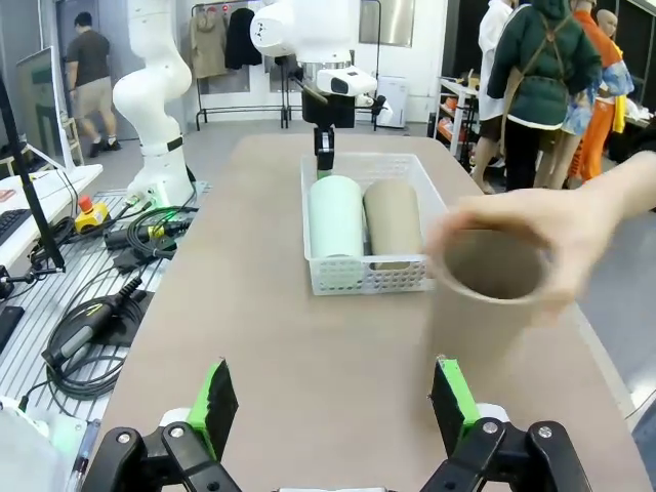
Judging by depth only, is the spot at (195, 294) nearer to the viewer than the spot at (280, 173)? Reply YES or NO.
YES
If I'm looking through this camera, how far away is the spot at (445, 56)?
~3.488 m
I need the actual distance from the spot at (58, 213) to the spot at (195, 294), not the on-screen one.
~0.720 m
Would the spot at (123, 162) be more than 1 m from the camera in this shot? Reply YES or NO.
YES
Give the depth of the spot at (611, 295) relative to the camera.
~1.755 m
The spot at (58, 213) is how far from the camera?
~0.864 m
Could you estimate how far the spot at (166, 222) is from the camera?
~0.865 m
